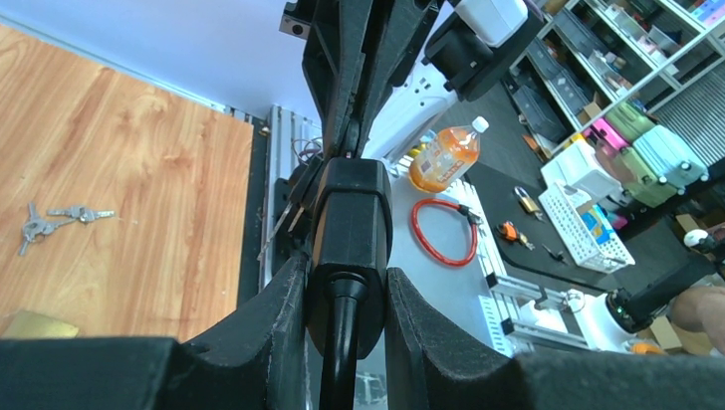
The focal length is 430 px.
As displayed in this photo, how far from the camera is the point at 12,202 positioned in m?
0.478

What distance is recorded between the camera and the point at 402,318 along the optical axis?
94 millimetres

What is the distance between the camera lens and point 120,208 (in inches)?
21.73

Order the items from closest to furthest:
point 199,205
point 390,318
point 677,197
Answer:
point 390,318 → point 199,205 → point 677,197

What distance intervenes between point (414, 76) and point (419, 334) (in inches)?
20.71

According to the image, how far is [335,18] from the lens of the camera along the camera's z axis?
214 mm

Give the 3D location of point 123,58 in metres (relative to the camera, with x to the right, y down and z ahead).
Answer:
(-0.439, -0.270, 0.778)

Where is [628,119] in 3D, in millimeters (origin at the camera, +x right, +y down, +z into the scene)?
(2438, -778, 4003)

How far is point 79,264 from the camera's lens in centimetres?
47.9

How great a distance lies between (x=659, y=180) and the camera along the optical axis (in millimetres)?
3663

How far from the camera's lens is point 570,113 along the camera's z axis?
14.649 feet

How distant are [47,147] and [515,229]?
40.91 inches

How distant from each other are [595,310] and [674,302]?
162 millimetres

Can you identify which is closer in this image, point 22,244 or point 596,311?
point 22,244

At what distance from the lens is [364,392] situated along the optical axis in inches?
23.17

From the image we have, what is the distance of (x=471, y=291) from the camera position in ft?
2.882

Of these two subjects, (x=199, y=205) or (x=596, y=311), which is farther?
(x=596, y=311)

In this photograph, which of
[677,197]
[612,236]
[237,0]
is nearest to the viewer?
[237,0]

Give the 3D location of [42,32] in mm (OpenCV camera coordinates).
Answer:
(-548, -295, 718)

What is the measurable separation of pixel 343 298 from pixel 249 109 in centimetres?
84.4

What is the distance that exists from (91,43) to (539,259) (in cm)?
112.8

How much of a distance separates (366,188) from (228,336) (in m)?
0.073

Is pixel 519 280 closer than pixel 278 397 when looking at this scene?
No
